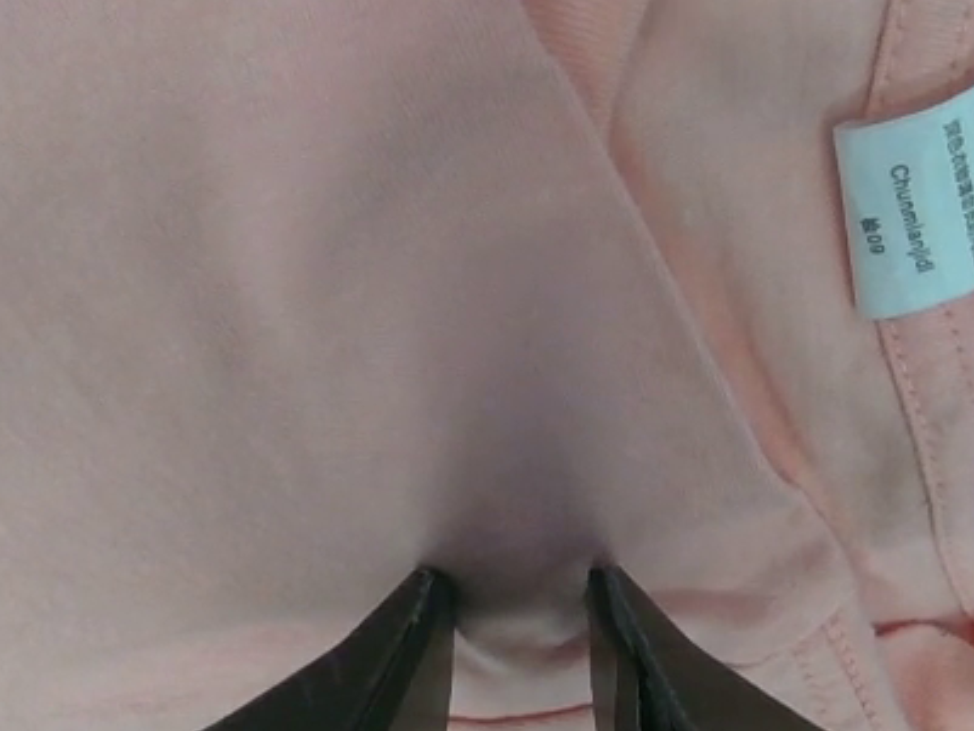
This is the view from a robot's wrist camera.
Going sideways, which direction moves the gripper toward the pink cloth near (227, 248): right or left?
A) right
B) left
B)

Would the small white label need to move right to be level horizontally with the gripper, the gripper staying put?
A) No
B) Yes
A)

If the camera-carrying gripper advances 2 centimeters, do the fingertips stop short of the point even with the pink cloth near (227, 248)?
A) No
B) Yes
A)

